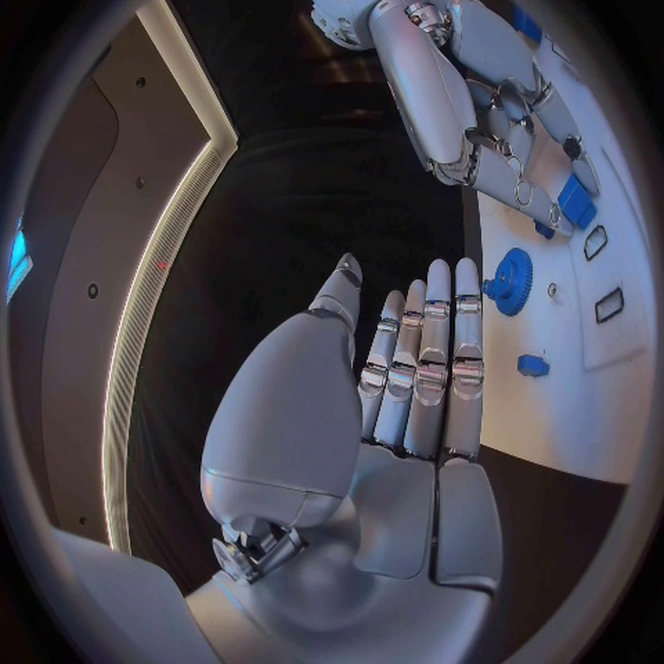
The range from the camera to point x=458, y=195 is 0.61 m.
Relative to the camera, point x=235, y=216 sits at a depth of 0.91 m.
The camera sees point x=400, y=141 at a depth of 0.73 m.
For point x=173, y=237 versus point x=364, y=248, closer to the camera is point x=364, y=248.
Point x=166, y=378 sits 0.79 m from the camera.
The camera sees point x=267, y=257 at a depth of 0.77 m.
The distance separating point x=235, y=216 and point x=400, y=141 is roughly 0.94 m.
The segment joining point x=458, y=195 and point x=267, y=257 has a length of 0.85 m.
